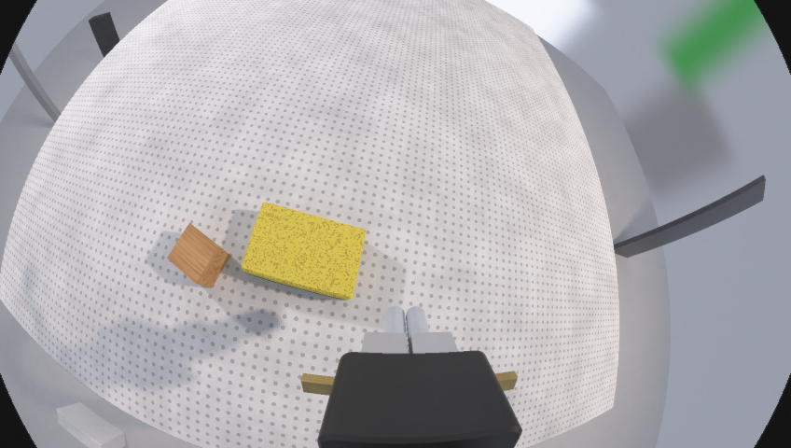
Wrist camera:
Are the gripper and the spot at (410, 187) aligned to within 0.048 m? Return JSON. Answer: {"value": false}
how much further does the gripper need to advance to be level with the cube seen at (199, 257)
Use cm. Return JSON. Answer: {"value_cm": 0.8}
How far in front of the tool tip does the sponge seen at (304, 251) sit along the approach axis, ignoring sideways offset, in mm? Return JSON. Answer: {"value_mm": 50}
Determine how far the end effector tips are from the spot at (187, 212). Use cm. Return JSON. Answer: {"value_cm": 24.7}
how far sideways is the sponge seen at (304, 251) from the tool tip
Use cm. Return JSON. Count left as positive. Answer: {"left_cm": 8.8}
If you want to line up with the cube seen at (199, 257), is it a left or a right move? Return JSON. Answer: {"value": "left"}
